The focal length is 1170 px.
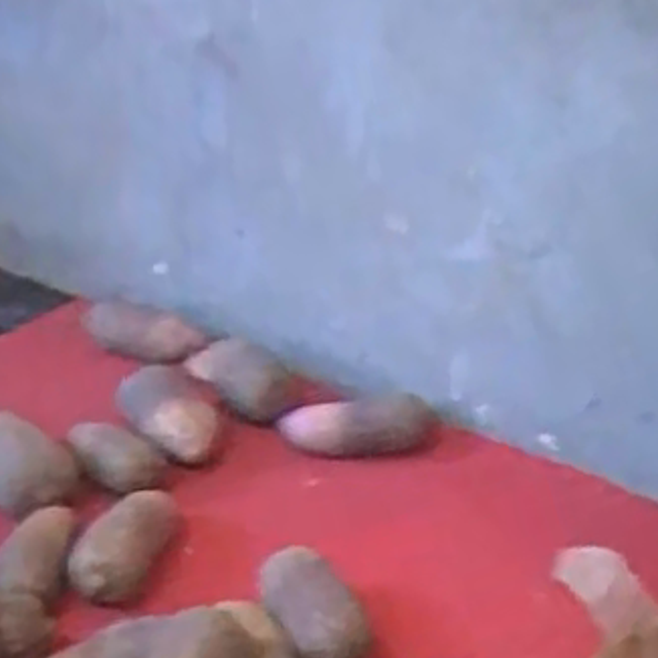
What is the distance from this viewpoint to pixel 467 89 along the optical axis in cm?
123.0

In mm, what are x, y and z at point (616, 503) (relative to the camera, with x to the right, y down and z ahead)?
(314, 191, 1251)

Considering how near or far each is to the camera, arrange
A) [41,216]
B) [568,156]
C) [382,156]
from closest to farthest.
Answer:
[568,156] < [382,156] < [41,216]

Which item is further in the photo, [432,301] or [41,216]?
[41,216]

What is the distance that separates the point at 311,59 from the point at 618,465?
555mm

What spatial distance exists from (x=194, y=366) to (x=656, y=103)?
2.061ft

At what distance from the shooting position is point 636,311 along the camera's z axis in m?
1.207

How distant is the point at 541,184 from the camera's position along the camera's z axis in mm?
1215

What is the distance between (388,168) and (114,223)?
1.342 feet

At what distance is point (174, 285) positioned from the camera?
1.502m

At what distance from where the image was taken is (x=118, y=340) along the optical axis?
1.395 metres

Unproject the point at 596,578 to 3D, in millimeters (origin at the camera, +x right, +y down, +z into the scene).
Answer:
(136, 127, 584)

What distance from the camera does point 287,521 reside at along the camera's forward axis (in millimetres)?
1236

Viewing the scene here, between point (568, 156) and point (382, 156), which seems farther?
point (382, 156)

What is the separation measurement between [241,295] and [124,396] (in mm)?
234

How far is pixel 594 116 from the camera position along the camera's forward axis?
113.4 centimetres

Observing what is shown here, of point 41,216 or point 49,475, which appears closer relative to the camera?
point 49,475

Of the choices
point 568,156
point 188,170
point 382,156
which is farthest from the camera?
point 188,170

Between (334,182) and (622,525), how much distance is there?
1.629 ft

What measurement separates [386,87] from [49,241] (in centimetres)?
57.8

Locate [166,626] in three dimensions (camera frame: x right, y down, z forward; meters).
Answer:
(-0.134, 0.248, 0.990)

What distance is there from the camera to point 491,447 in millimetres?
1317

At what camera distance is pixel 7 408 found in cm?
130.5
